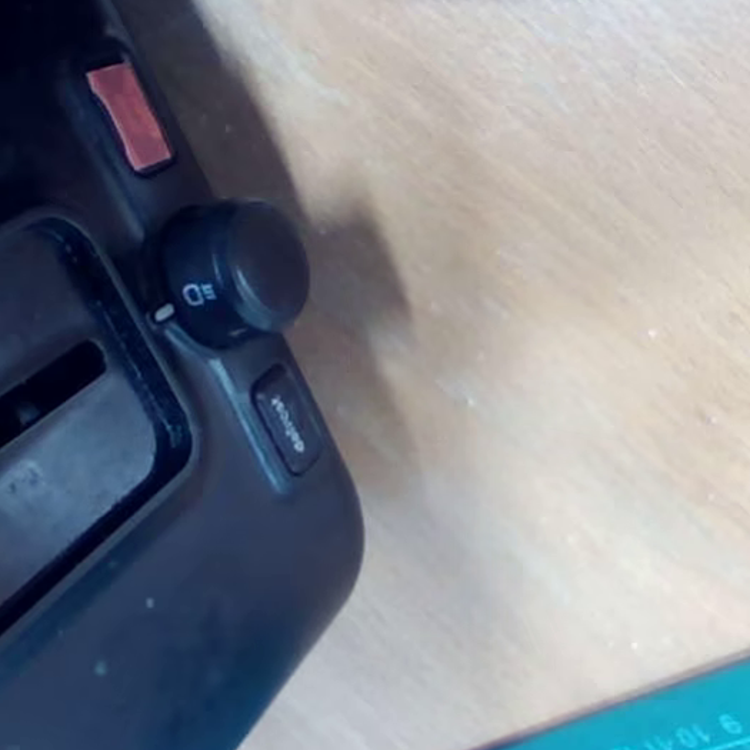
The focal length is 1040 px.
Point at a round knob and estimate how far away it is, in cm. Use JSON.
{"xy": [232, 273], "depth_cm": 25.1}
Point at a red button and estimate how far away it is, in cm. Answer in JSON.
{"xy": [129, 116], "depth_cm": 26.0}
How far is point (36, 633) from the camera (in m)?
0.218
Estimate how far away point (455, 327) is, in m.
0.327
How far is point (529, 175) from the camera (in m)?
0.292
